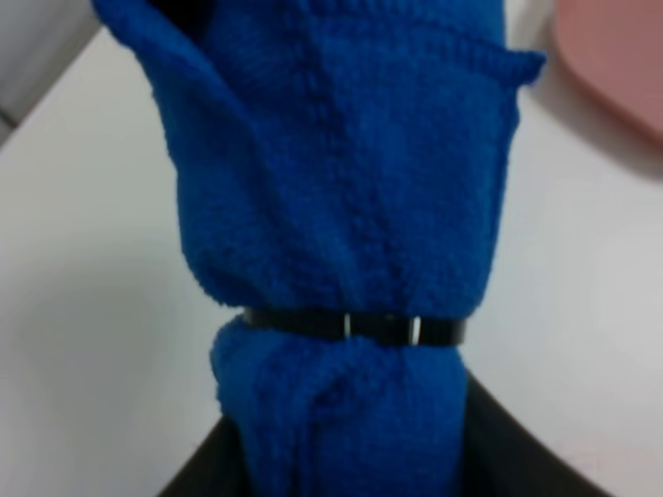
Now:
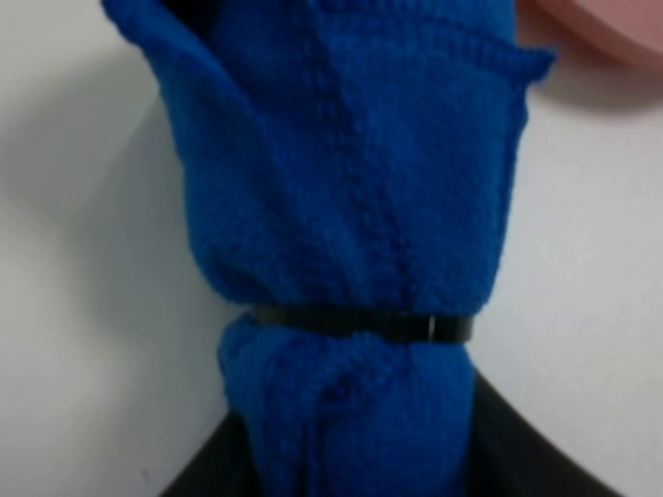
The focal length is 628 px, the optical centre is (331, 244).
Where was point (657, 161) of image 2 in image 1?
out of view
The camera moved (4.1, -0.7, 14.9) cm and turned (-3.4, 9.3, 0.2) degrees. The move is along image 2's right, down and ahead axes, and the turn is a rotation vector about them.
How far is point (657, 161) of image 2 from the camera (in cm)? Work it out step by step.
Match in image 1: out of view, so can't triangulate
Depth: about 17.8 cm
